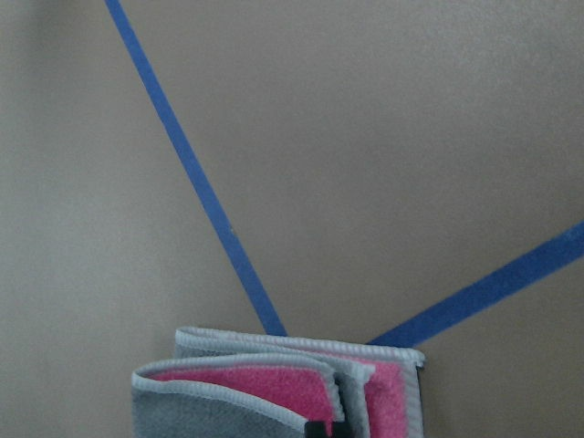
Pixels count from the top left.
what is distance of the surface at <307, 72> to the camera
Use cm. 20.4cm
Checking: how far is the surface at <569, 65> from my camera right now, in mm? 151mm
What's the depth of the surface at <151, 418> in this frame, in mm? 209mm
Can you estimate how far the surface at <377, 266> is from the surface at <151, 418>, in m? 0.136m
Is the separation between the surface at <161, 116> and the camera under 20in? yes
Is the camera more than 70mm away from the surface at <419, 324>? yes
